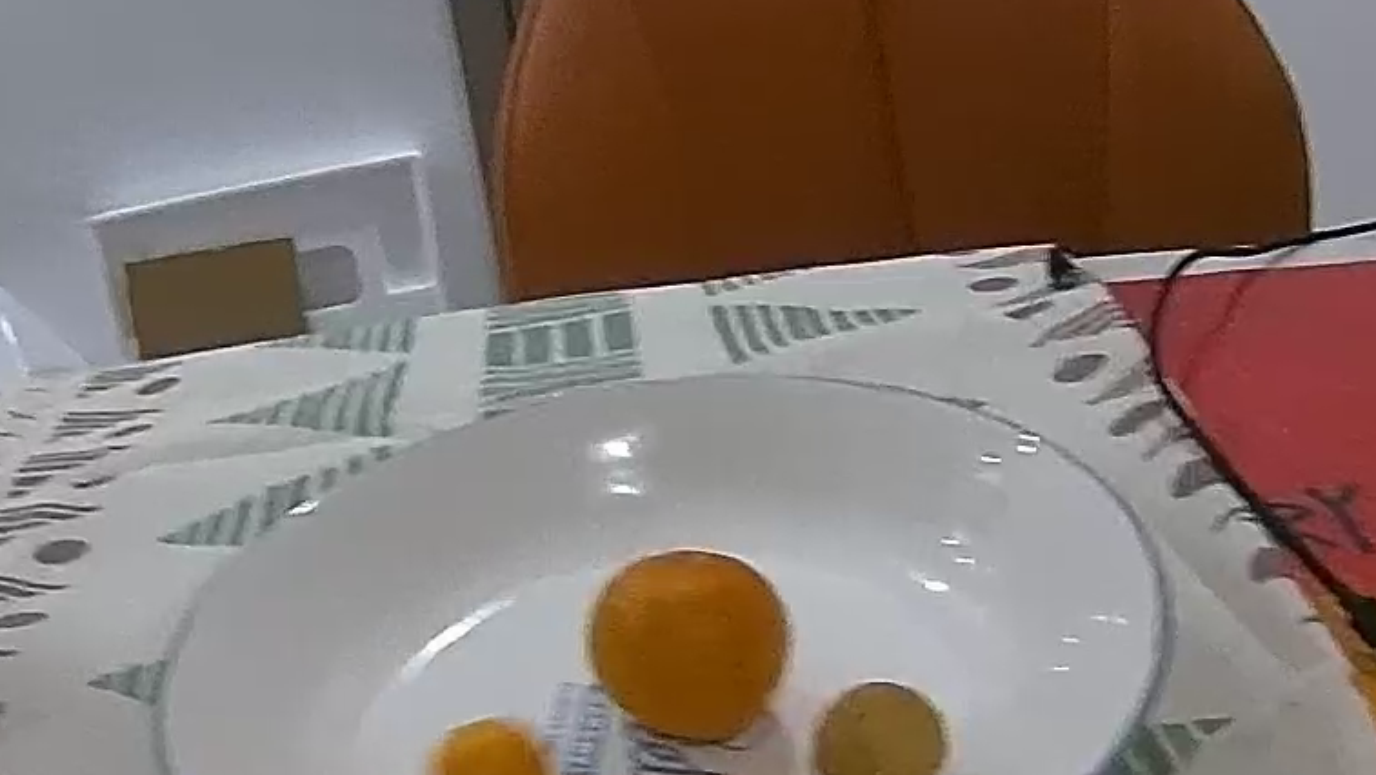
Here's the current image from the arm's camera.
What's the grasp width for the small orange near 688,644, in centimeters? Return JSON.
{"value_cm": 4.1}

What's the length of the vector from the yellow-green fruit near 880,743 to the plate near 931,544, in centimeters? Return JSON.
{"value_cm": 7.8}

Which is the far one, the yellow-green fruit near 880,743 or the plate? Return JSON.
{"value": "plate"}

